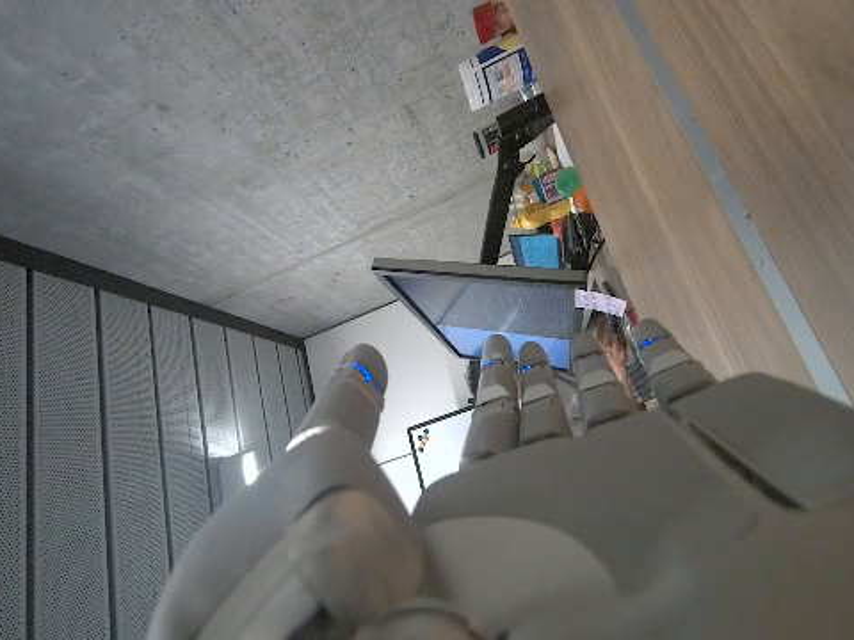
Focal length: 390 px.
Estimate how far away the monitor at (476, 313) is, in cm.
79.6
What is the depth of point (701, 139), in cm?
24.2
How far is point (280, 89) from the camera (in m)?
1.061
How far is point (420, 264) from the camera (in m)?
0.673
